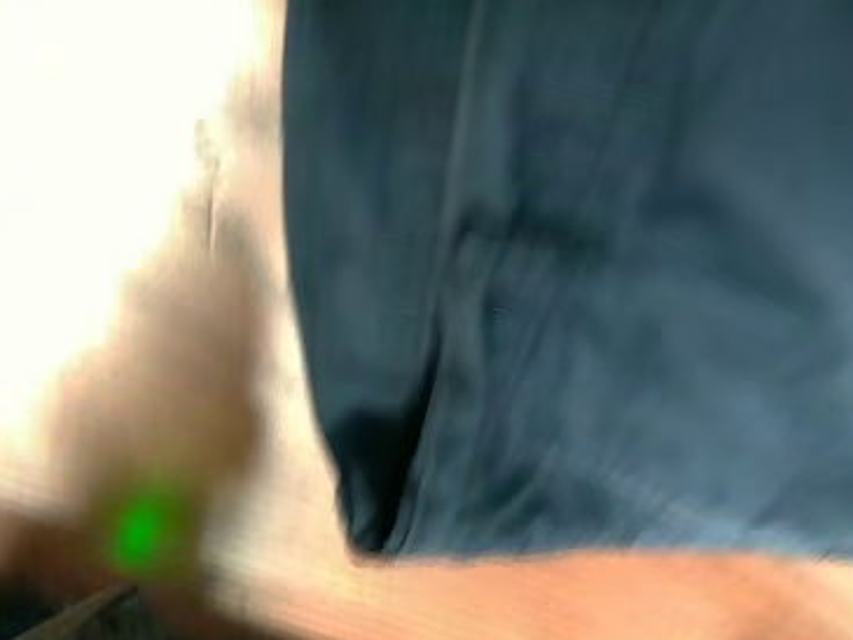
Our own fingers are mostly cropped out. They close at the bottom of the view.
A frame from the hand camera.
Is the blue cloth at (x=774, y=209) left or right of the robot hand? right
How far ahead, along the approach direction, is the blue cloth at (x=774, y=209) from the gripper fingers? ~125 mm
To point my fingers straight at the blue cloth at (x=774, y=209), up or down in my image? up
